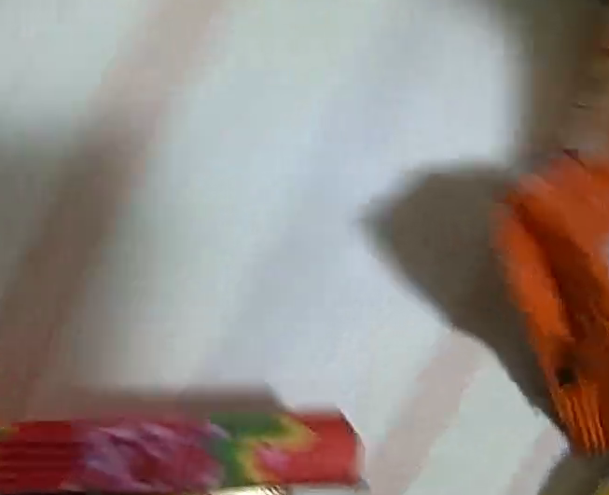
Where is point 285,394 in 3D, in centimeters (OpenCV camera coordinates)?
(-0.3, 2.4, 9.4)

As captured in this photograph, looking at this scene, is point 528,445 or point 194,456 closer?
point 194,456

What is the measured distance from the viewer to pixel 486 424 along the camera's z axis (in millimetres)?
101

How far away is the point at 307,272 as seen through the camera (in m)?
0.093

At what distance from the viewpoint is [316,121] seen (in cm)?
9.3

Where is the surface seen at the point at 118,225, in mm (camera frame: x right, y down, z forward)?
(-29, -4, 89)

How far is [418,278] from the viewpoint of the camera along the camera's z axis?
0.317 feet

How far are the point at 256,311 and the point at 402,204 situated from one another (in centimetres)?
3.0

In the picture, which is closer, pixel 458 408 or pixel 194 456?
pixel 194 456

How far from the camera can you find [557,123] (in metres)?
0.103

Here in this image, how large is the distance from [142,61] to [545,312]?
2.94 inches

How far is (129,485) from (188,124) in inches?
2.20

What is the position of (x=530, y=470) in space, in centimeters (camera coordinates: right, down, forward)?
(4.7, 4.0, 10.4)

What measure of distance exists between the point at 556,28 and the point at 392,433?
84 millimetres

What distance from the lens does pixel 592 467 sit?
0.108m

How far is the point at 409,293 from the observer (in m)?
0.096

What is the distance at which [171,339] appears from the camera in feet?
0.297

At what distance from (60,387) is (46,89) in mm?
51

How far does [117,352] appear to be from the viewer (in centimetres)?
8.9
